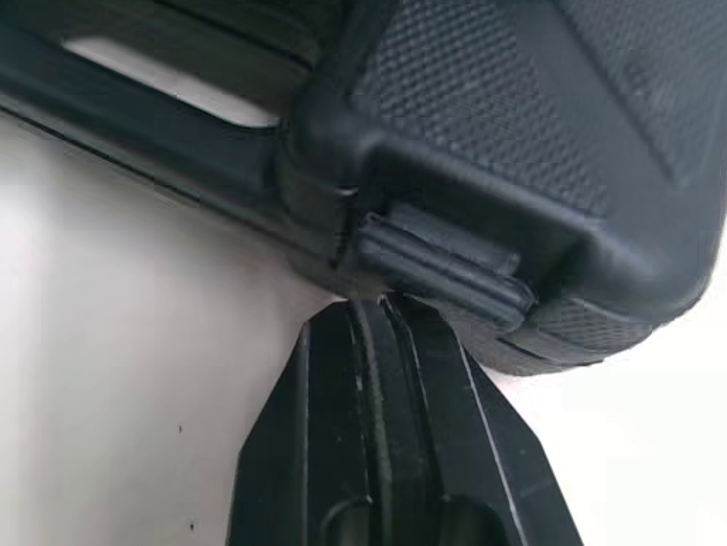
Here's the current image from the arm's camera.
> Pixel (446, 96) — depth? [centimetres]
6.9
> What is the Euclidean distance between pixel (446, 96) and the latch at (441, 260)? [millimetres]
21
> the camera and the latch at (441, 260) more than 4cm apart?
yes
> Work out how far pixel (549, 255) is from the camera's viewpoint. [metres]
0.071
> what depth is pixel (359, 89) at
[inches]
2.7
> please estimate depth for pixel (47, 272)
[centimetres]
11.1
